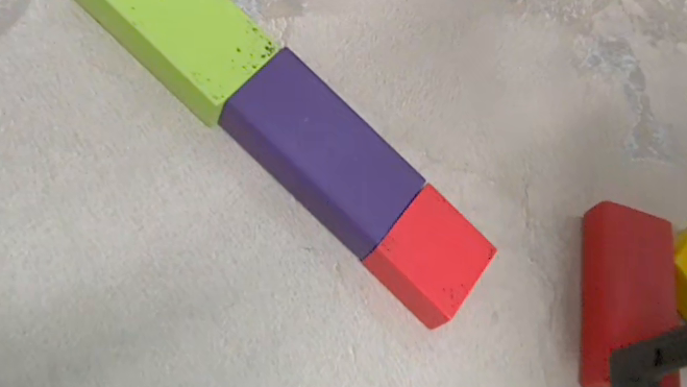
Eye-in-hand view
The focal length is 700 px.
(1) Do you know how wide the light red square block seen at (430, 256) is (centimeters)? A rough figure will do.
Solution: That'd be about 3 centimeters.
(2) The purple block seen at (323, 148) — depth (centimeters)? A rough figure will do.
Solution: 22 centimeters or so.
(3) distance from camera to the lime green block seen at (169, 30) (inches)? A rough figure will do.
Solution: 8 inches.
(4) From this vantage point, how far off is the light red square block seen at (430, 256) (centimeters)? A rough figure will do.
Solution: About 22 centimeters.
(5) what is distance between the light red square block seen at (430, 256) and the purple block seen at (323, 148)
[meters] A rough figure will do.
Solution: ~0.05 meters
